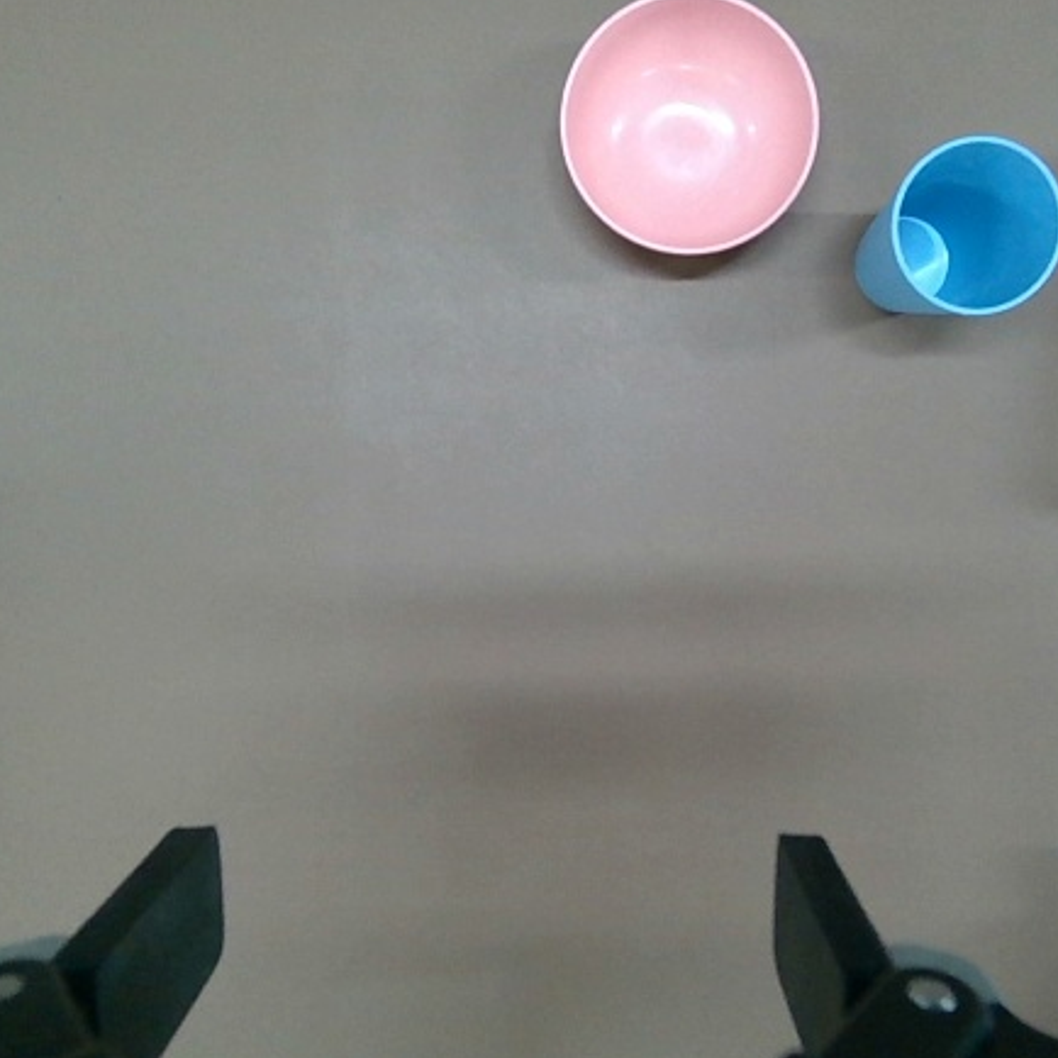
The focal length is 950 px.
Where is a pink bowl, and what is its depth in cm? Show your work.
Position in the image: (691, 98)
Edges: (597, 214), (781, 30)
Size in pixels = sqrt((781 - 597)^2 + (214 - 30)^2) = 260 px
True size: about 13.2 cm
Distance = focal length * true size / size in pixels = 950 * 13.2 / 260 = 48.2 cm
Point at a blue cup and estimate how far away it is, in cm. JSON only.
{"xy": [966, 240], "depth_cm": 51.5}
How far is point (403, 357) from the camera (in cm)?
55.4
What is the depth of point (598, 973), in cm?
58.4
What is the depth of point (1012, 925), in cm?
58.0
